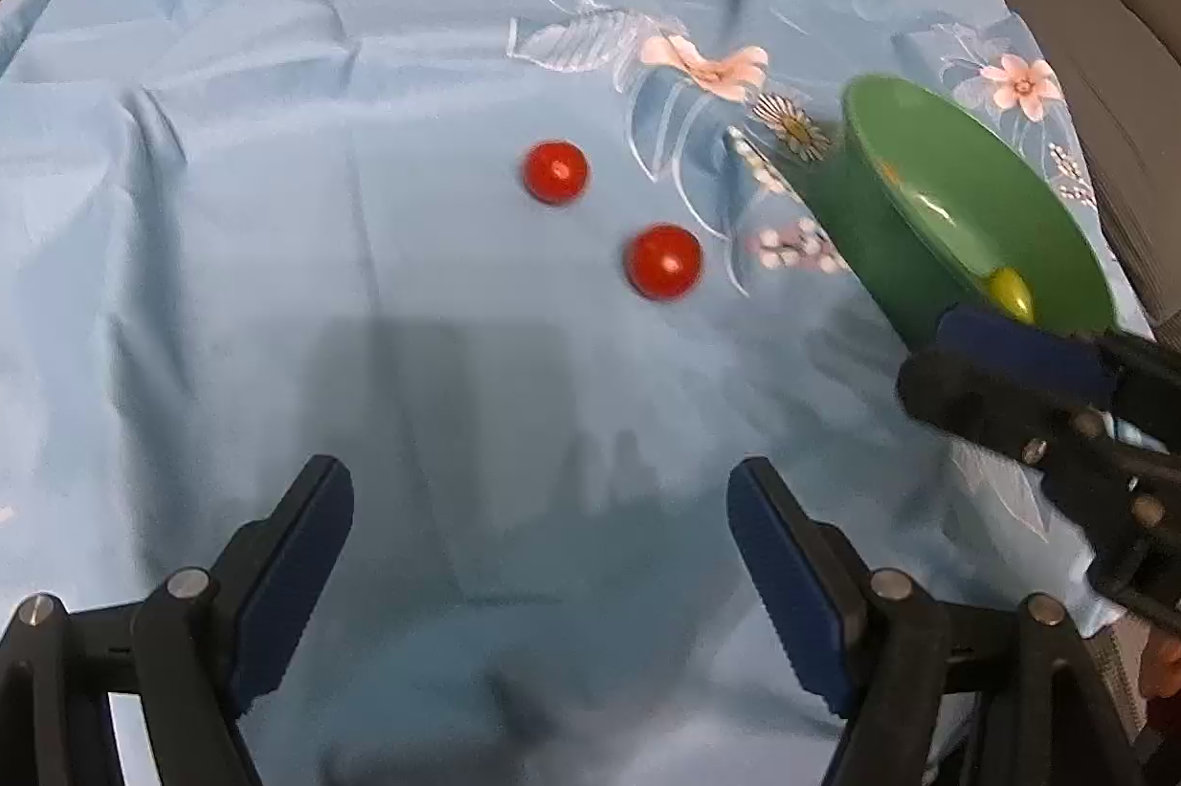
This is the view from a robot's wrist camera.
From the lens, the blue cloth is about 0.208 m away.
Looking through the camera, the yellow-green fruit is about 0.274 m away.
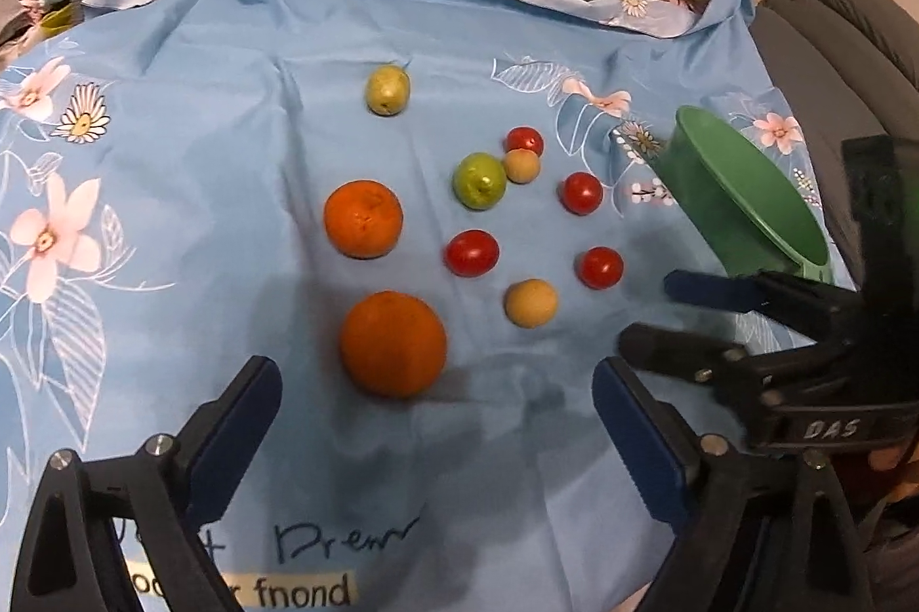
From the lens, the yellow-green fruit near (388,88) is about 0.279 m away.
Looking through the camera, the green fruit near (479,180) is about 0.241 m away.
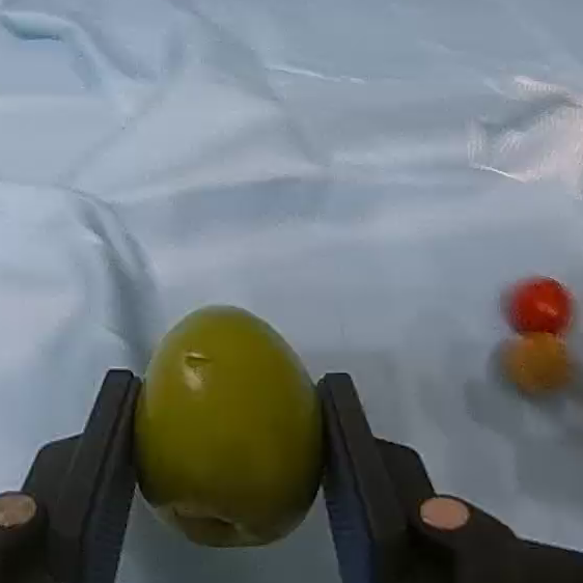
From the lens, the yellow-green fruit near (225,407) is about 0.096 m away.
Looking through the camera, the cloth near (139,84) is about 0.359 m away.
